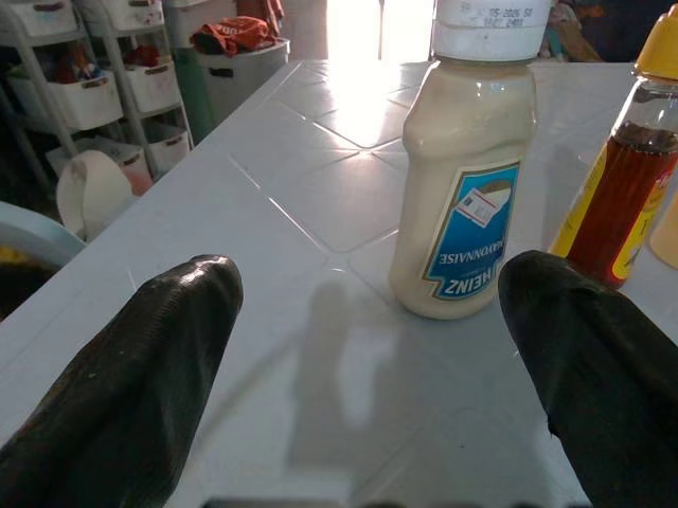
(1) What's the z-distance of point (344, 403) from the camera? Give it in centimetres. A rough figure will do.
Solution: 18
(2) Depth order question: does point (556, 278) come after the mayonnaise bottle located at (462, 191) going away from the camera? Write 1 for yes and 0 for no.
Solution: 0
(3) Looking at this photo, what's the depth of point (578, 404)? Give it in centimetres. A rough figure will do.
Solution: 7
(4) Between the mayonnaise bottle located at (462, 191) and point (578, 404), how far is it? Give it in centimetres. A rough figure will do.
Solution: 11
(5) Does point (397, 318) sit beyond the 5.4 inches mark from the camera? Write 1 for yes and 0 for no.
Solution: 1
